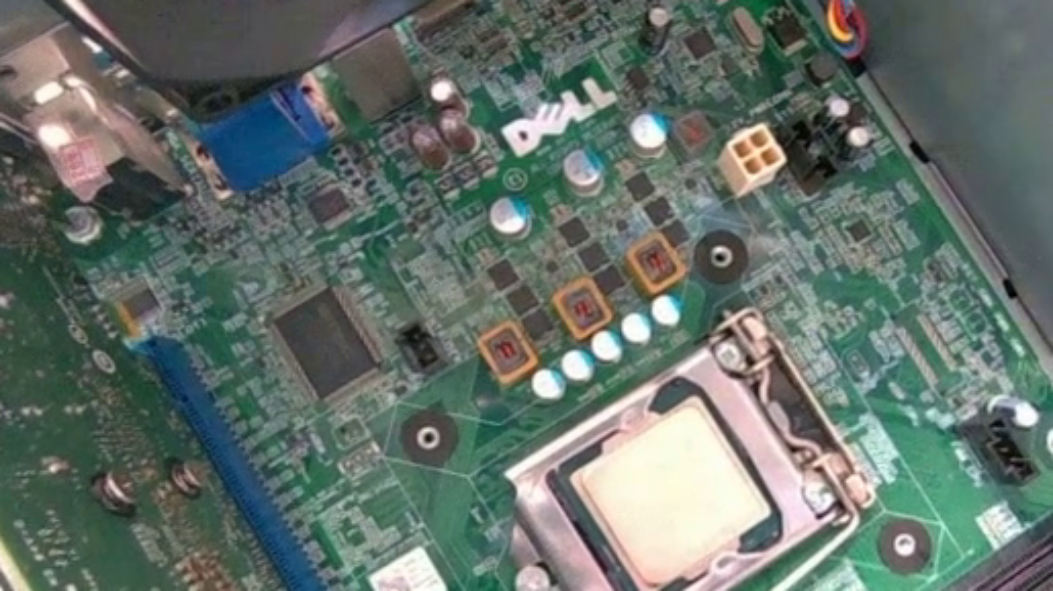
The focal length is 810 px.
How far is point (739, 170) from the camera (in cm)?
17.1
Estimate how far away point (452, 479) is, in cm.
17.1
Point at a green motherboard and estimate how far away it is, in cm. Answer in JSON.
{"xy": [377, 250], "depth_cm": 17.5}
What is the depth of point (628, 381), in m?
0.174
